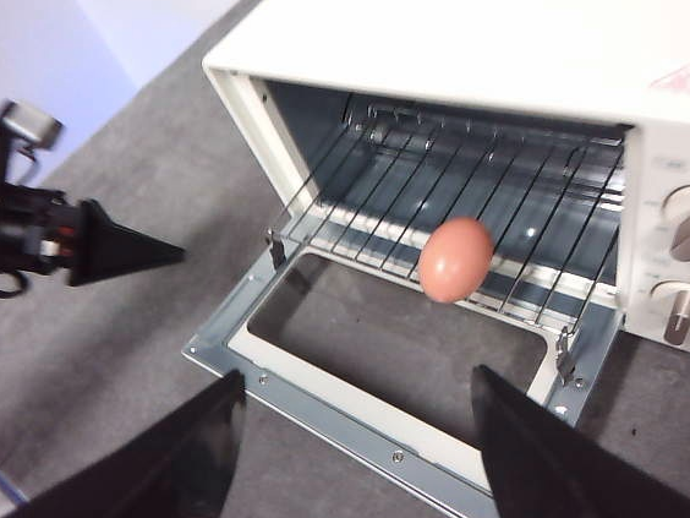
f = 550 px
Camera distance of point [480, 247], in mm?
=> Roughly 358 mm.
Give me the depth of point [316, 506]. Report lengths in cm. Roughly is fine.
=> Point [316, 506] sits about 38 cm away.
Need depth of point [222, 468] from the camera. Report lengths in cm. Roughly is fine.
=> About 11 cm.
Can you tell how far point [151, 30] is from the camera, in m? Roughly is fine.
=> Roughly 1.17 m from the viewpoint.
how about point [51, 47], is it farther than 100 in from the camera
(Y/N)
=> N
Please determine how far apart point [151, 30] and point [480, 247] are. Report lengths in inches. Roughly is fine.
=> 42 in
